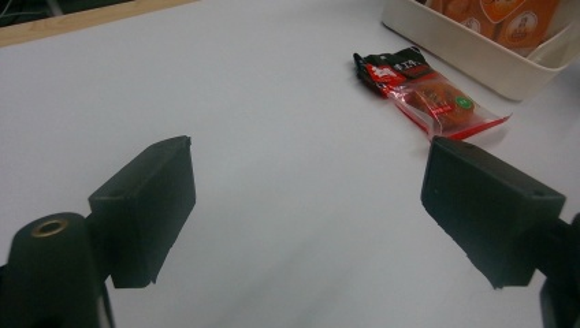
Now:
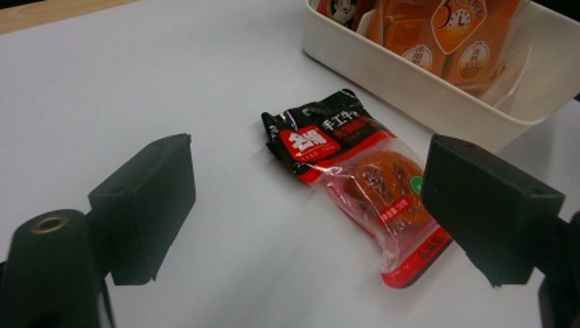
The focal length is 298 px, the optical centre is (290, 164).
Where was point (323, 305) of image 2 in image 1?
[390, 155]
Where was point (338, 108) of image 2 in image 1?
[406, 58]
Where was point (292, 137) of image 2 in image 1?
[373, 68]
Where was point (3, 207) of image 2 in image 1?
[213, 84]
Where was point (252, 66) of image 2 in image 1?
[344, 30]
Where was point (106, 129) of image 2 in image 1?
[257, 56]
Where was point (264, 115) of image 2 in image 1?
[355, 55]
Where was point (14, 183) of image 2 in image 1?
[215, 75]
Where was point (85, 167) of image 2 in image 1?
[249, 72]
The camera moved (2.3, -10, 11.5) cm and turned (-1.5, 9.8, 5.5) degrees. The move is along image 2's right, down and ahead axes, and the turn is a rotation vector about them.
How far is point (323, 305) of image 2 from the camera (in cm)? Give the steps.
Match in image 1: (390, 155)
Lens distortion: small
Without the rotation = (390, 155) rotated by (1.5, -9.8, -5.5) degrees = (334, 141)
Parallax in y = 141 - 305 = -164 px
Pixels from centre = 141 - 164 = -23 px
Depth = (focal length × move down - pixels from centre × move ahead) / parallax = (298 × (-10) - (-23) × 11.5) / (-164) = (-2980 - (-264.5)) / (-164) = -2715.5 / (-164) = 16.6 cm
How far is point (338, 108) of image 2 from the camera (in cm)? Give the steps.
Match in image 1: (406, 58)
Lens distortion: small
Without the rotation = (406, 58) rotated by (1.5, -9.8, -5.5) degrees = (341, 46)
Parallax in y = 46 - 108 = -62 px
Pixels from centre = 46 - 164 = -118 px
Depth = (focal length × move down - pixels from centre × move ahead) / parallax = (298 × (-10) - (-118) × 11.5) / (-62) = (-2980 - (-1357)) / (-62) = -1623 / (-62) = 26.2 cm
